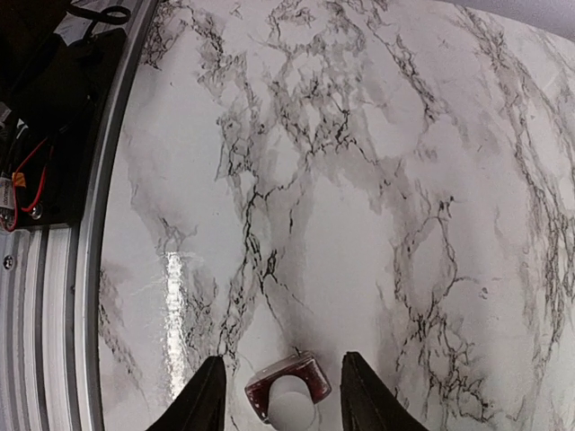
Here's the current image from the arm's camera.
Q: what is distance of the spot at pixel (41,62) to the camera
A: 13.6 cm
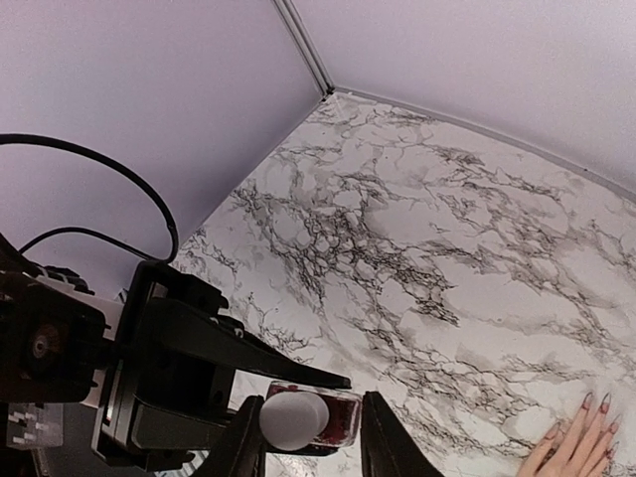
Q: what is distance of the spot at pixel (506,35) to the camera
A: 38.9 cm
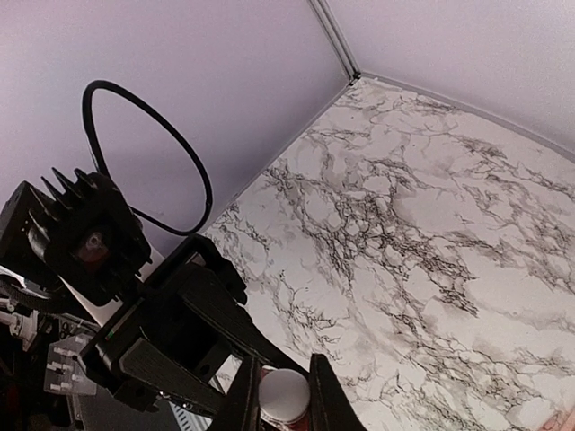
Q: what is distance of the spot at pixel (394,414) to the camera
A: 33.8 cm
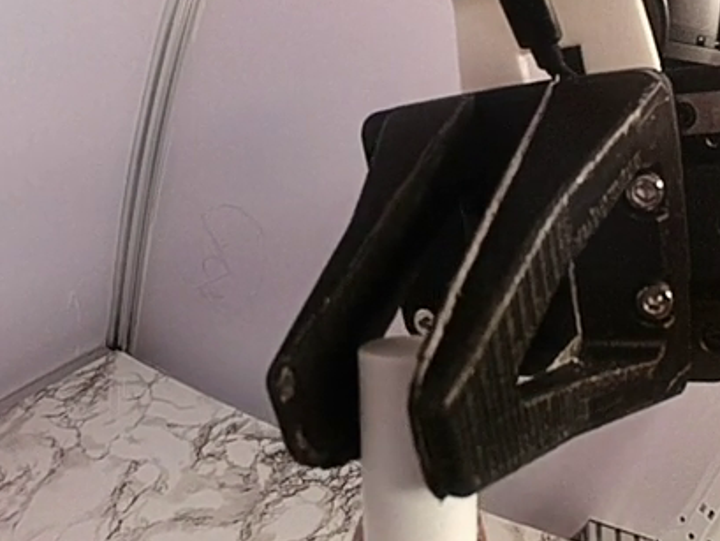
Q: what is distance of the spot at pixel (490,145) to the camera
A: 10.9 cm
